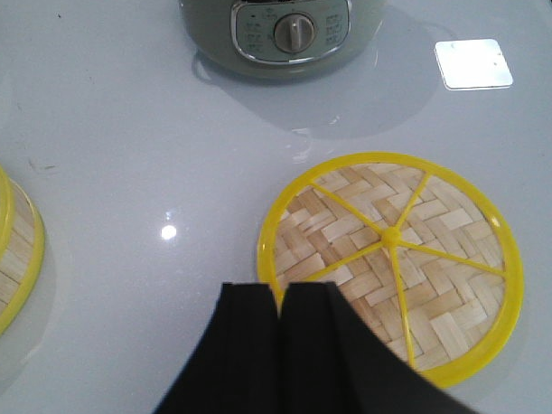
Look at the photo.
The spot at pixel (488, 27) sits 56.8 centimeters from the camera.
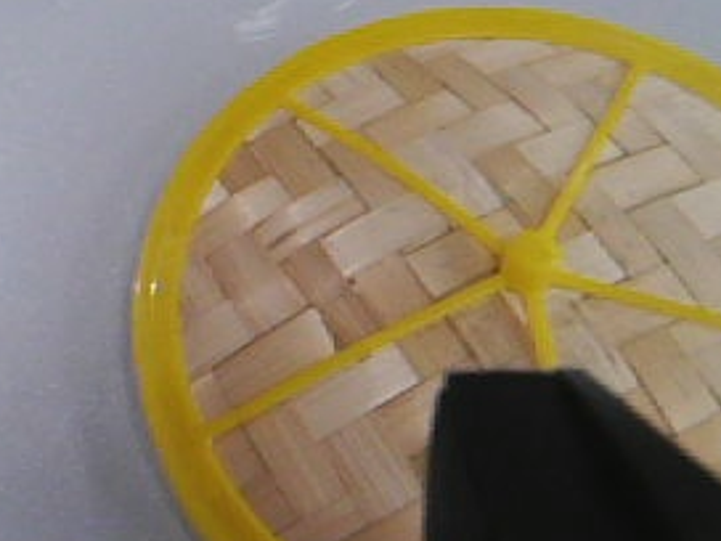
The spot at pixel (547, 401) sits 10.8 centimeters from the camera.
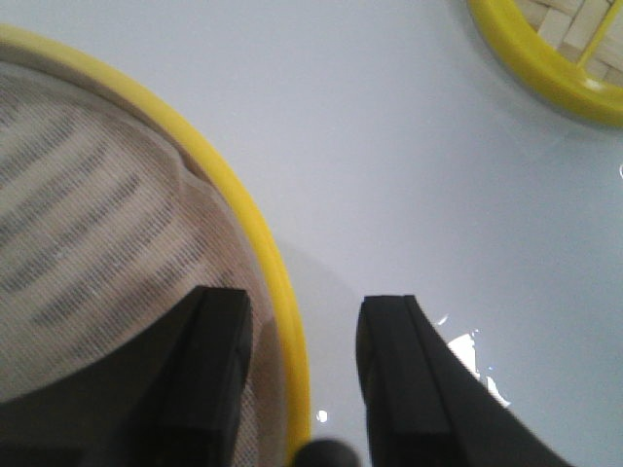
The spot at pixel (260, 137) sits 27.2 centimeters from the camera.
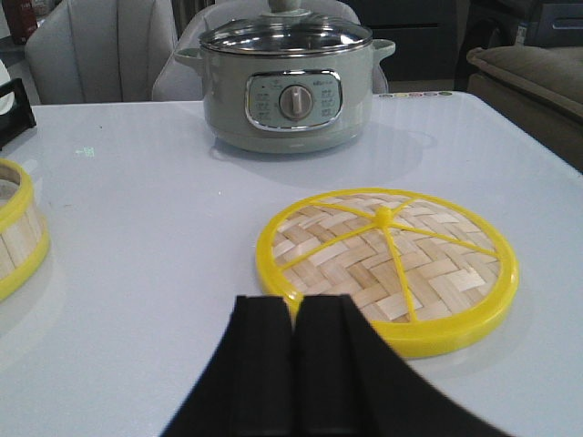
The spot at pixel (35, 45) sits 138.0 centimeters from the camera.
